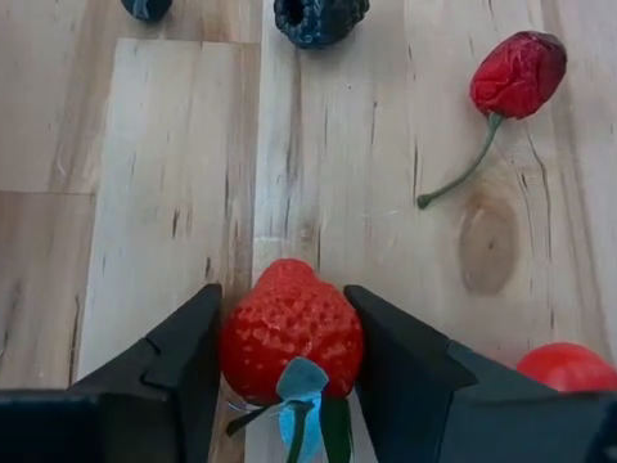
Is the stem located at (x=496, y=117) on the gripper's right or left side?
Right.
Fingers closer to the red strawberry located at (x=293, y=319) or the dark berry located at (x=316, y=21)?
The red strawberry.
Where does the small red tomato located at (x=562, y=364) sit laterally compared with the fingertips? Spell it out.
Right by six centimetres.
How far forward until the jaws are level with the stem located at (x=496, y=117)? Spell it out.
Three centimetres.
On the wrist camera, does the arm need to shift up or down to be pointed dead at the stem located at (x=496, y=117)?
Up.
